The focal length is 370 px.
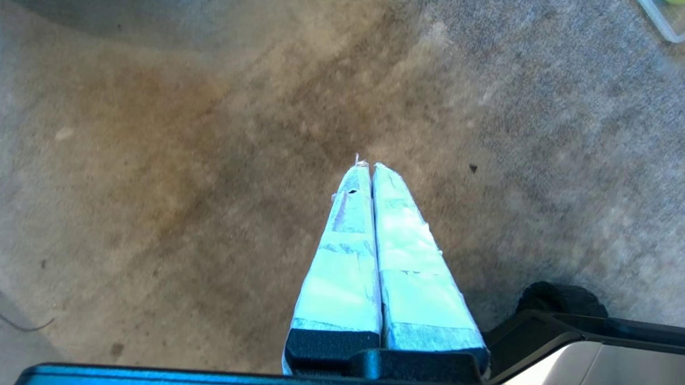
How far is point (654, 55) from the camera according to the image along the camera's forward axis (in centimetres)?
57.2

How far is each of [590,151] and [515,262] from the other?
21.0 cm

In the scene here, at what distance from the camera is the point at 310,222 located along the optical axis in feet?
1.85

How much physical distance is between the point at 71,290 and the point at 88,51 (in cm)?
37.0

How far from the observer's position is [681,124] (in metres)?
0.58

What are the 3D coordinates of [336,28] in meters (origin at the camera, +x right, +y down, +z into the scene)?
(-0.010, -0.248, 0.552)

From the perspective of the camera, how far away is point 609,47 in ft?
1.87

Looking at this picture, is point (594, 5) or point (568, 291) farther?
point (594, 5)

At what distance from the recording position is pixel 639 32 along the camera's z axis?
0.57 m

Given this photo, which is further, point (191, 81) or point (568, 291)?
point (191, 81)

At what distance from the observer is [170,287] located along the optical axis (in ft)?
1.84

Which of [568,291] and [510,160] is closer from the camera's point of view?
[568,291]

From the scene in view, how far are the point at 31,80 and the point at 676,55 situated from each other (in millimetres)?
990

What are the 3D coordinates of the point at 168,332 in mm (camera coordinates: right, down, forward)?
(-274, 221, 564)

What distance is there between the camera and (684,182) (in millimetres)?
583

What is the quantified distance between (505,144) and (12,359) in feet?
2.76

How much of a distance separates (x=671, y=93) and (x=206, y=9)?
72.9 centimetres

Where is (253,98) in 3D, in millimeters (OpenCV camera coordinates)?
(-135, -142, 551)

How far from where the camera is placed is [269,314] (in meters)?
0.57

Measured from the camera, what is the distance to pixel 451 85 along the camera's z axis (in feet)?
1.84

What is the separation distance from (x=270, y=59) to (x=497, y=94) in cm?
35.3
